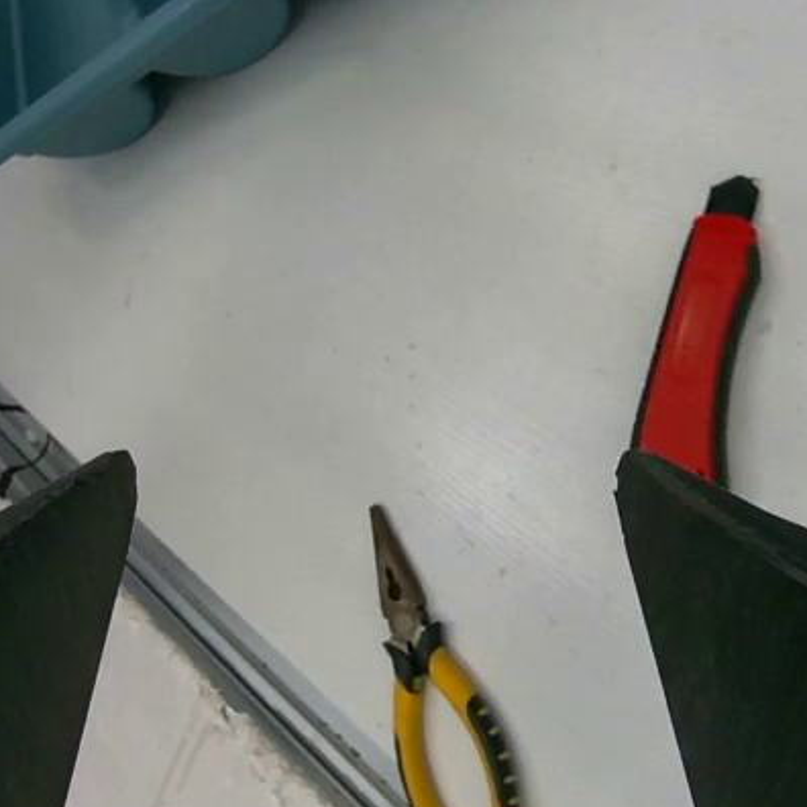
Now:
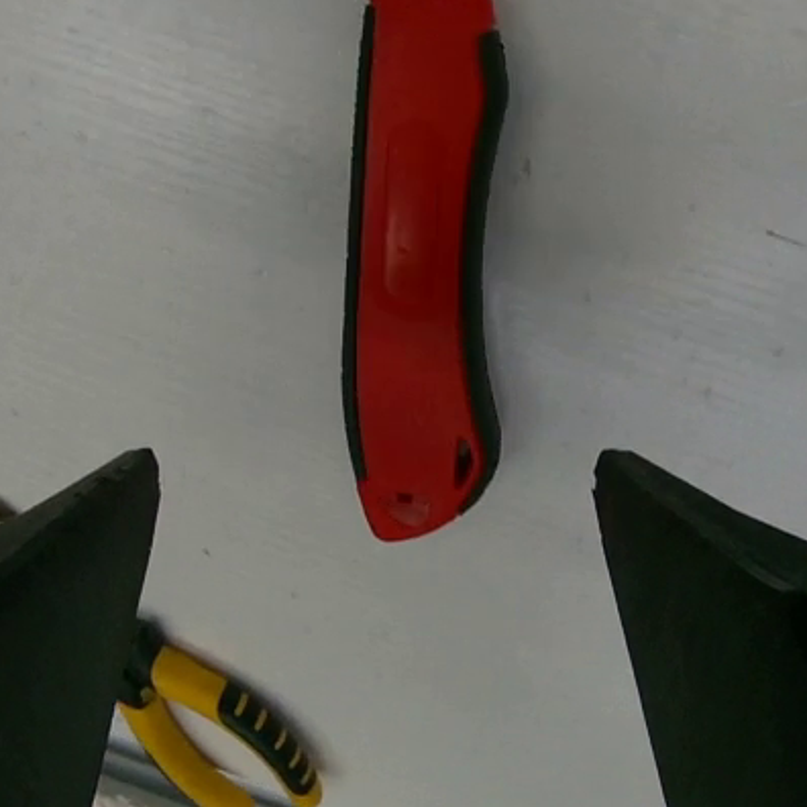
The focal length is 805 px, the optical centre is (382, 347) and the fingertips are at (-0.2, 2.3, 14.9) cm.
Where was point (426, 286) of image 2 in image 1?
[697, 367]
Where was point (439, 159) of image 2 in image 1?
[716, 297]
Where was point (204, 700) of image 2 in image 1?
[460, 695]
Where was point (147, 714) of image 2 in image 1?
[413, 699]
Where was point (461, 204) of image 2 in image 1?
[724, 323]
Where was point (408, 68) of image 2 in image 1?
[707, 252]
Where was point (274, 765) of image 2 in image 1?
[492, 770]
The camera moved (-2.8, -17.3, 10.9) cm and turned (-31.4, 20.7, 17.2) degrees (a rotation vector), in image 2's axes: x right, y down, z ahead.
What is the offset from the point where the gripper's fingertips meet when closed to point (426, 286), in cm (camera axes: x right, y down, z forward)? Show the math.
Same point in image 1: (697, 367)
Lens distortion: small
Without the rotation = (697, 367) rotated by (31.4, -20.7, -17.2) degrees = (333, -163)
Parallax in y = -163 − 286 = -449 px
Pixels from centre = -163 − 347 = -510 px
Depth = (focal length × move down − pixels from centre × move ahead) / parallax = (805 × (-17.3) − (-510) × 10.9) / (-449) = (-13926.5 − (-5559)) / (-449) = -8367.5 / (-449) = 18.6 cm
Right of the camera = (x − centre x) × depth / focal length = (426 − 382) × 18.6 / 805 = 1.0 cm
Down from the camera = (y − centre y) × depth / focal length = (286 − 347) × 18.6 / 805 = -1.4 cm
From the fingertips = (right, down, depth) − fingertips = (1.0, -1.4, 18.6) − (-0.2, 2.3, 14.9) = (1.2, -3.7, 3.7) cm
Between the fingers? no
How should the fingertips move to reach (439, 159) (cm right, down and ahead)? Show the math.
Same point in image 1: (716, 297)
Lens distortion: small
Without the rotation = (716, 297) rotated by (31.4, -20.7, -17.2) degrees = (336, -262)
Parallax in y = -262 − 159 = -421 px
Pixels from centre = -262 − 347 = -609 px
Depth = (focal length × move down − pixels from centre × move ahead) / parallax = (805 × (-17.3) − (-609) × 10.9) / (-421) = (-13926.5 − (-6638.1)) / (-421) = -7288.4 / (-421) = 17.3 cm
Right of the camera = (x − centre x) × depth / focal length = (439 − 382) × 17.3 / 805 = 1.2 cm
Down from the camera = (y − centre y) × depth / focal length = (159 − 347) × 17.3 / 805 = -4.0 cm
From the fingertips = (right, down, depth) − fingertips = (1.2, -4.0, 17.3) − (-0.2, 2.3, 14.9) = (1.4, -6.3, 2.4) cm
Between the fingers? no
